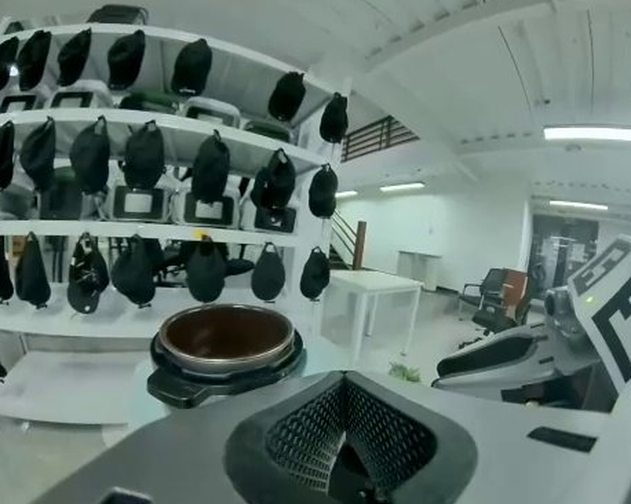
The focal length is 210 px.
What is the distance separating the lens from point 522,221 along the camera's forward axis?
2.668 metres

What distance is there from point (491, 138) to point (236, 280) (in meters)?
3.774

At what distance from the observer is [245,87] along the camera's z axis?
1030 mm

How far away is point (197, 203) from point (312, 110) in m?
0.902

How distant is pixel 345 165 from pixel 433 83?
130.77 inches

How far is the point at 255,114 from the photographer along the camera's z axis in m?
1.341

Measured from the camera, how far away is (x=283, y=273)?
2.981 feet

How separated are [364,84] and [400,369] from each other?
2.442m

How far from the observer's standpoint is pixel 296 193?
1.299 meters

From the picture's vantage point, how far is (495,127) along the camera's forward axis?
1.975 metres

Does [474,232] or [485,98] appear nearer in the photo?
[485,98]

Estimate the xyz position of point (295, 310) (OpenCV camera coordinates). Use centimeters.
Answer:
(-12.1, 34.2, 119.2)

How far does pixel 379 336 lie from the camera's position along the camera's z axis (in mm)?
2219

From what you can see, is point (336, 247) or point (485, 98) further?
point (336, 247)

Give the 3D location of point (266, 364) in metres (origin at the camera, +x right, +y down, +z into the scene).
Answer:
(-0.069, 0.151, 0.259)

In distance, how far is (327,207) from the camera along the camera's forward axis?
1.005 metres

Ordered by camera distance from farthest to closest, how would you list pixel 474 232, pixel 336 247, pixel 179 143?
pixel 336 247 → pixel 474 232 → pixel 179 143

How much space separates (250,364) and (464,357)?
0.257 m

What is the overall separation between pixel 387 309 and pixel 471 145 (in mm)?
2923

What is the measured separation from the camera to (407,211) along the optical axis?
4.548 m

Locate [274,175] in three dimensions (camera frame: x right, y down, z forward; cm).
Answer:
(-16.8, -31.3, 83.5)

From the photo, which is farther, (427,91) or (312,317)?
(427,91)

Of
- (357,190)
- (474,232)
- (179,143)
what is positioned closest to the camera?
(179,143)
